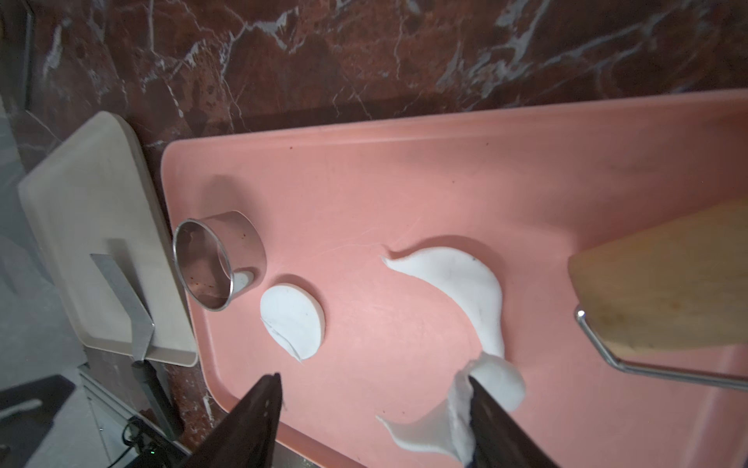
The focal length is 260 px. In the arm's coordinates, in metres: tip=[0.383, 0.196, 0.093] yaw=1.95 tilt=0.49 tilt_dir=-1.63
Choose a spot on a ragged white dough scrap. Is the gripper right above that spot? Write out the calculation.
Ragged white dough scrap: at (445, 267)
Where the gripper would land: (423, 289)
Error right in the image: about 0.013 m
Error up in the image: about 0.017 m
Image right, in the arm's axes = (cos(yaw), sin(yaw)) = (cos(1.95), sin(1.95)) = (-0.370, 0.929)
Image up, in the arm's axes = (-sin(yaw), cos(yaw)) = (-0.929, -0.370)
Move = error right * image right + error up * image up = 0.013 * (-0.370, 0.929) + 0.017 * (-0.929, -0.370) = (-0.021, 0.006) m
Target = tip + move = (0.383, 0.196) + (-0.021, 0.006) = (0.362, 0.202) m
Length of the move = sqrt((-0.021)^2 + 0.006^2) = 0.022 m
Lined up (within 0.02 m)? 0.022 >= 0.02, so no
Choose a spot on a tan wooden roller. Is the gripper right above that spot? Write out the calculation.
Tan wooden roller: at (660, 285)
Where the gripper would land: (423, 289)
Error right in the image: about 0.087 m
Error up in the image: about 0.037 m
Image right, in the arm's axes = (cos(yaw), sin(yaw)) = (cos(1.95), sin(1.95)) = (-0.370, 0.929)
Image up, in the arm's axes = (-sin(yaw), cos(yaw)) = (-0.929, -0.370)
Move = error right * image right + error up * image up = 0.087 * (-0.370, 0.929) + 0.037 * (-0.929, -0.370) = (-0.067, 0.067) m
Target = tip + move = (0.383, 0.196) + (-0.067, 0.067) = (0.316, 0.263) m
Length of the move = sqrt((-0.067)^2 + 0.067^2) = 0.095 m
Lined up (within 0.02 m)? 0.095 >= 0.02, so no
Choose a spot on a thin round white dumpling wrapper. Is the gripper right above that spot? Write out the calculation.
Thin round white dumpling wrapper: at (292, 314)
Where the gripper would land: (423, 289)
Error right in the image: about -0.104 m
Error up in the image: about -0.040 m
Image right, in the arm's axes = (cos(yaw), sin(yaw)) = (cos(1.95), sin(1.95)) = (-0.370, 0.929)
Image up, in the arm's axes = (-sin(yaw), cos(yaw)) = (-0.929, -0.370)
Move = error right * image right + error up * image up = -0.104 * (-0.370, 0.929) + (-0.040) * (-0.929, -0.370) = (0.076, -0.082) m
Target = tip + move = (0.383, 0.196) + (0.076, -0.082) = (0.459, 0.114) m
Length of the move = sqrt(0.076^2 + (-0.082)^2) = 0.112 m
Lined up (within 0.02 m)? 0.112 >= 0.02, so no
